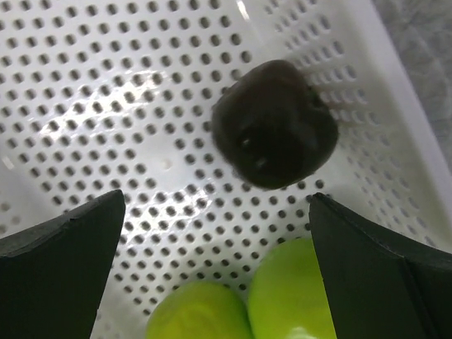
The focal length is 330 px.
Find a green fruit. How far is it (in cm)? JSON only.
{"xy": [200, 323], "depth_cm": 18.7}
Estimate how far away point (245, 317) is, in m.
0.200
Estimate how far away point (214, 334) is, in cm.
18.4
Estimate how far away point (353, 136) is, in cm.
17.6
